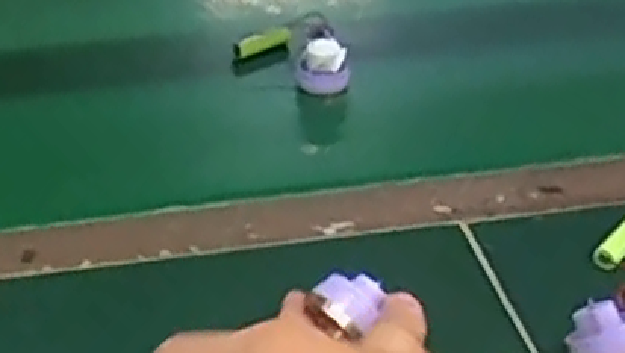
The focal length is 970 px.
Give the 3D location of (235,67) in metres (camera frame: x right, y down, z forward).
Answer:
(-0.061, -0.086, 0.767)

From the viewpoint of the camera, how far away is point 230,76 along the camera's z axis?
76.1 centimetres

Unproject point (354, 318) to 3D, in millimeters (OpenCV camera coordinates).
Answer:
(20, 66, 458)

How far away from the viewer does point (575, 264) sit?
1.921 feet

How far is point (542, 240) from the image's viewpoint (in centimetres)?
60.3

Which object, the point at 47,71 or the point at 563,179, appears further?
the point at 47,71

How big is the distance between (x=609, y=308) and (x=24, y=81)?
46.7cm

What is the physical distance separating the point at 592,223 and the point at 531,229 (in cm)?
3.8

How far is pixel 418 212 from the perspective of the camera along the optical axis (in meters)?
0.616

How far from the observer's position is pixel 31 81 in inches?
29.28

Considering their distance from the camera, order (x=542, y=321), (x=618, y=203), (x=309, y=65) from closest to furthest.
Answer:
(x=542, y=321)
(x=618, y=203)
(x=309, y=65)

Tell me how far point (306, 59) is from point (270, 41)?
7.1cm

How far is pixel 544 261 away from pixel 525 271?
1.7 centimetres

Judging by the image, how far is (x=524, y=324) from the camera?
1.770 feet

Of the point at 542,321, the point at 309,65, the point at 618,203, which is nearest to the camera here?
the point at 542,321

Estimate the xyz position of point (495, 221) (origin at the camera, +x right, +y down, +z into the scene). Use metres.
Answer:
(0.114, 0.028, 0.614)

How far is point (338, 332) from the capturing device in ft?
1.515

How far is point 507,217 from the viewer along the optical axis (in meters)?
0.621

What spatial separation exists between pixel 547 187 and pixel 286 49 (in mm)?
250

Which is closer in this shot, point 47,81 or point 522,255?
point 522,255

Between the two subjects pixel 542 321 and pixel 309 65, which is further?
pixel 309 65

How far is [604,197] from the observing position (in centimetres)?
64.2
